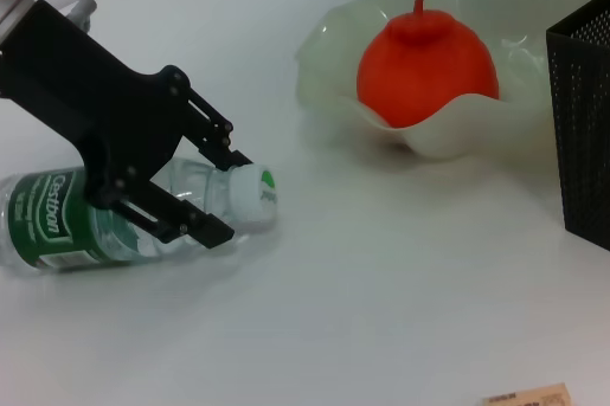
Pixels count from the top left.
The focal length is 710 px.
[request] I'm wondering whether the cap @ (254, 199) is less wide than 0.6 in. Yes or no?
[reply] No
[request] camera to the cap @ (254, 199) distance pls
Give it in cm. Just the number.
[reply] 38.9
